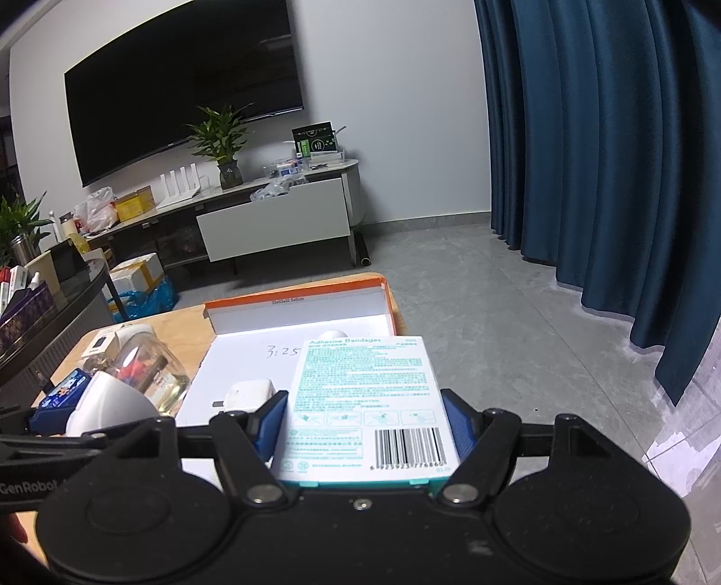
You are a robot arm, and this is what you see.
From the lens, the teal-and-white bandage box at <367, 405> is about 12 cm away.
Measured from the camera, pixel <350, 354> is 16 cm away.
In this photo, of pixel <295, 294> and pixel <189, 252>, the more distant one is pixel <189, 252>.
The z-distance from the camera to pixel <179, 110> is 127 cm.
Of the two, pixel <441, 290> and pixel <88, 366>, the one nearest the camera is pixel <88, 366>.
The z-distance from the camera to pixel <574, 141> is 84 cm.
